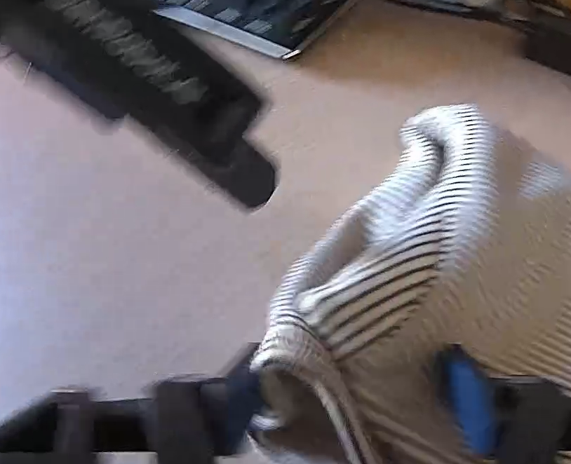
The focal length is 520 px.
The 3D distance between the spot at pixel (x=222, y=364) and the spot at pixel (x=318, y=391) comes to 7.1 cm.
From the lens, the spot at pixel (x=205, y=15) is about 33.9 cm away.
As the crow flies, the spot at pixel (x=283, y=9) to the spot at pixel (x=464, y=230) is 22.8 cm.
Relative to the camera, the spot at pixel (x=318, y=391) sits at a depth of 12.4 cm.
The spot at pixel (x=283, y=9) has a depth from the camera of 32.4 cm.
Of the spot at pixel (x=464, y=230) and the spot at pixel (x=153, y=273), the one sitting further away is the spot at pixel (x=153, y=273).
Along the camera's viewing axis, the spot at pixel (x=66, y=290) is 20.6 cm out.
The distance between the lens and the spot at pixel (x=222, y=364) is 18.7 cm.
